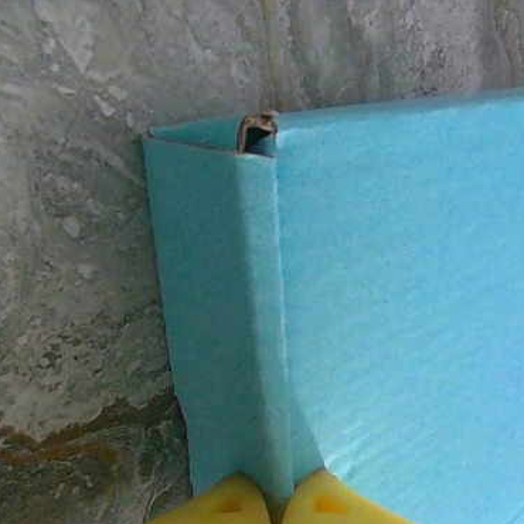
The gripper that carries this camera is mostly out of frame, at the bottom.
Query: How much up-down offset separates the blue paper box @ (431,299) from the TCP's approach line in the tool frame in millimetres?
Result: Up 29 mm
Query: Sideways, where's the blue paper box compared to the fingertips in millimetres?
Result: Right 28 mm
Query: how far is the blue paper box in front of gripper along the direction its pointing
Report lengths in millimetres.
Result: 22 mm
